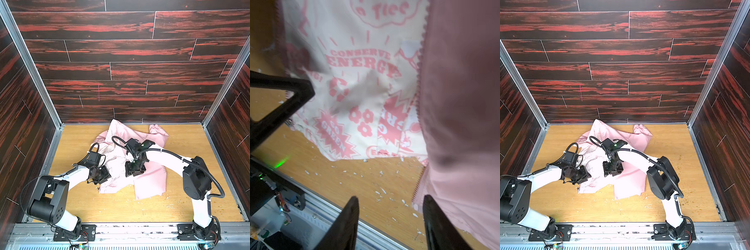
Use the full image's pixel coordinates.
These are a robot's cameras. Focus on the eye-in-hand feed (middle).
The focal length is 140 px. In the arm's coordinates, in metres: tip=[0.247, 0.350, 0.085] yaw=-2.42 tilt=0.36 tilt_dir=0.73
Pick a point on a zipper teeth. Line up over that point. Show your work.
Zipper teeth: pixel (418, 186)
Spot straight below the gripper: (406, 152)
Error right in the image ≈ 0.015 m
Error up in the image ≈ -0.064 m
Image right, in the arm's axes = (cos(yaw), sin(yaw)) = (cos(-2.42), sin(-2.42)) = (-0.751, -0.661)
Image up, in the arm's axes = (-sin(yaw), cos(yaw)) = (0.661, -0.751)
Move = error right × image right + error up × image up = 0.015 × (-0.751, -0.661) + (-0.064) × (0.661, -0.751) = (-0.054, 0.038) m
New position = tip + move = (0.247, 0.350) + (-0.054, 0.038) = (0.193, 0.388) m
Distance to move = √((-0.054)² + 0.038²) = 0.066 m
Lined up to begin with (within 0.02 m)? 0.066 ≥ 0.02, so no
